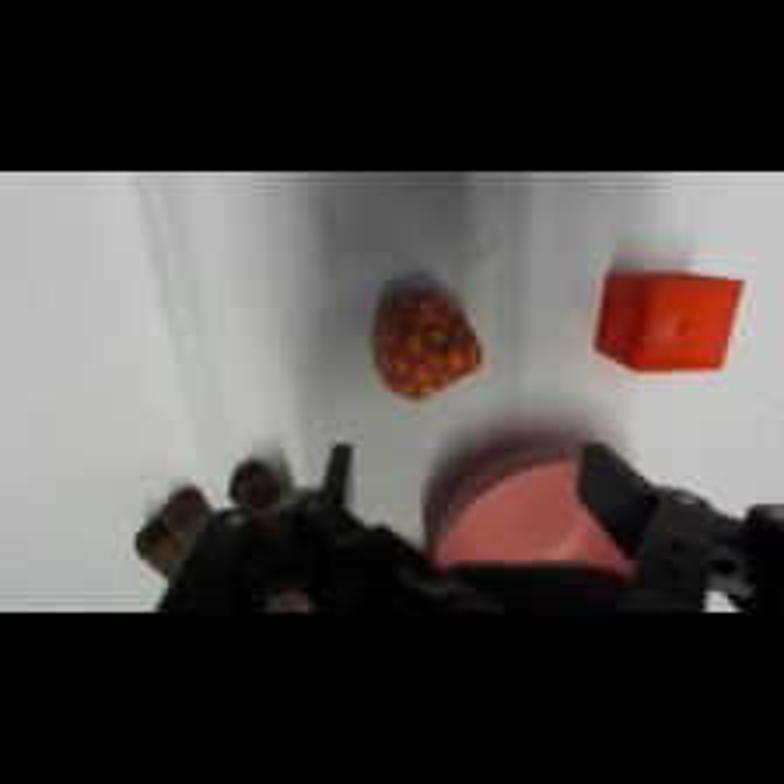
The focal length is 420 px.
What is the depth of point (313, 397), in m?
0.317
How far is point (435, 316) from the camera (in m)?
0.264
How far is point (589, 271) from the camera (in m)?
0.297
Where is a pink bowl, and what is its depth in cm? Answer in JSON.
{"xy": [519, 516], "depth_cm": 35.7}
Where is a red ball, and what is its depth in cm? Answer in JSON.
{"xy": [425, 341], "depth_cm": 25.4}
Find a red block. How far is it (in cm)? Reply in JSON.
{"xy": [670, 320], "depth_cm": 26.0}
